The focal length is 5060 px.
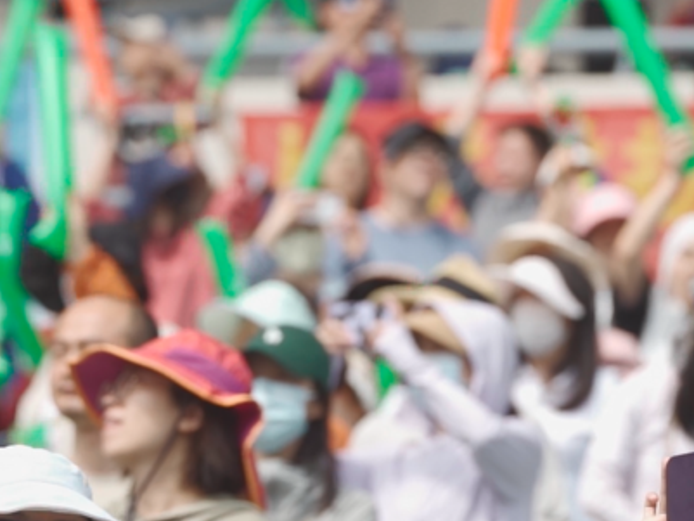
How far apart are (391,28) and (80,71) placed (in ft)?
8.93

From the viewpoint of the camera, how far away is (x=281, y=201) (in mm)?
14512

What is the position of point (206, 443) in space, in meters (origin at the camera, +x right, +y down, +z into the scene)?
(-0.25, 0.33, 9.18)

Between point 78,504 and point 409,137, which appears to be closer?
point 78,504

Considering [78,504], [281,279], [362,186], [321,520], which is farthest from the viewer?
[362,186]

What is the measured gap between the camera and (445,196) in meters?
16.8

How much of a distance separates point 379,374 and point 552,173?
237 centimetres

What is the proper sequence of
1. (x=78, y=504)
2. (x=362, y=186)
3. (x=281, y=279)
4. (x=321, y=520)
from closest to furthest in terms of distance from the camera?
(x=78, y=504)
(x=321, y=520)
(x=281, y=279)
(x=362, y=186)

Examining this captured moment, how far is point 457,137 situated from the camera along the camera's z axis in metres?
16.2

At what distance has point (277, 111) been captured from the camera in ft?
63.2

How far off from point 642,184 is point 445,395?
8036mm

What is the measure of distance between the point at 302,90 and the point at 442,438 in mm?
6390

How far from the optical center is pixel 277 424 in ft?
35.0

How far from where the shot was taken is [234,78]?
70.5ft

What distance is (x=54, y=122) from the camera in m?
14.8

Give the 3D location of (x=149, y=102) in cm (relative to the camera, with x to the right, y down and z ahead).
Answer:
(-68, -54, 1734)

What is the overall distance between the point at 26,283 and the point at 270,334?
2.84 m

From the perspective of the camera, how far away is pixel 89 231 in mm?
14123

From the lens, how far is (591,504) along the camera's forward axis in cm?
1092

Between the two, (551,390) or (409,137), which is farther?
(409,137)

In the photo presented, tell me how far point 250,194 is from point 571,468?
4436 millimetres

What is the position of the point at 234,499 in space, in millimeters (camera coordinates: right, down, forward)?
(-203, 431, 9152)

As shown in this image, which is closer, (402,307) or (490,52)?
(402,307)
